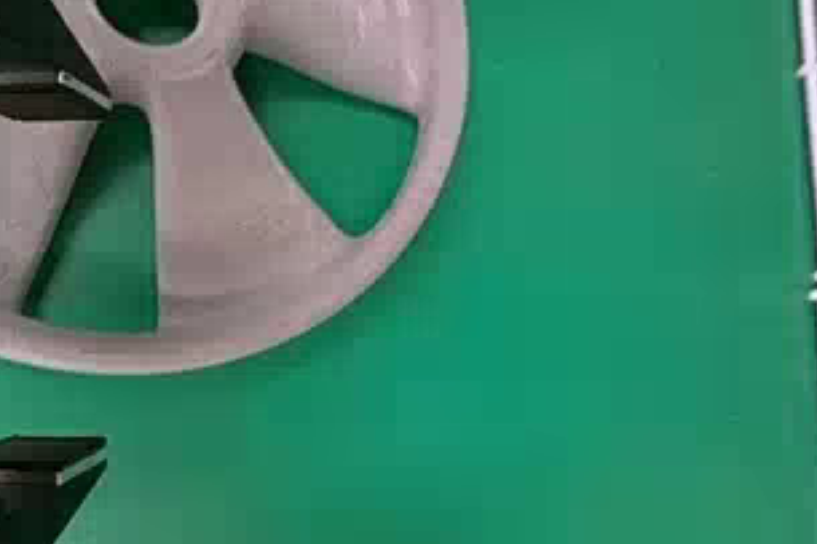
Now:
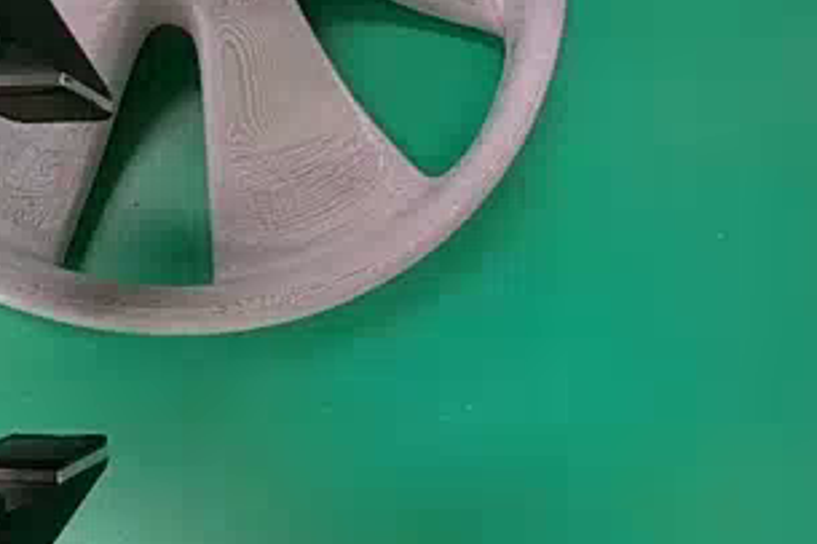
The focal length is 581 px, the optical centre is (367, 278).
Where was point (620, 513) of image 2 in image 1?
[511, 526]
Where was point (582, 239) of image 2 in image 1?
[483, 291]
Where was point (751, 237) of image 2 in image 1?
[624, 289]
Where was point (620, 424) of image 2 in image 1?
[512, 449]
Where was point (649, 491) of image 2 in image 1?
[536, 507]
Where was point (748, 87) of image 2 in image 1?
[623, 163]
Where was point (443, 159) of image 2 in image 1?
[362, 222]
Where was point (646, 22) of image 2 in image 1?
[540, 107]
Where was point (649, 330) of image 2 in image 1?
[538, 369]
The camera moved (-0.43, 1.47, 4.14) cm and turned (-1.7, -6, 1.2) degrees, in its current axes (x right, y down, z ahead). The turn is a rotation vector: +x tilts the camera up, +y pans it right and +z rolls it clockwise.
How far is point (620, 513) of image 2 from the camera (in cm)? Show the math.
Same point in image 1: (511, 526)
Lens distortion: small
Corrected for the turn = (511, 526) rotated by (1.7, 6, -1.2) degrees = (580, 510)
Parallax in x = 580 − 620 = -40 px
Pixels from centre = 580 − 367 = 213 px
Depth = (focal length × move right − pixels from centre × move ahead) / parallax = (581 × (-0.43) − 213 × 4.14) / (-40) = (-249.83 − 881.82) / (-40) = -1131.65 / (-40) = 28.3 cm
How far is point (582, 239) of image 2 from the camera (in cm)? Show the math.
Same point in image 1: (483, 291)
Lens distortion: small
Corrected for the turn = (483, 291) rotated by (1.7, 6, -1.2) degrees = (548, 271)
Parallax in x = 548 − 582 = -34 px
Pixels from centre = 548 − 367 = 181 px
Depth = (focal length × move right − pixels from centre × move ahead) / parallax = (581 × (-0.43) − 181 × 4.14) / (-34) = (-249.83 − 749.34) / (-34) = -999.17 / (-34) = 29.4 cm
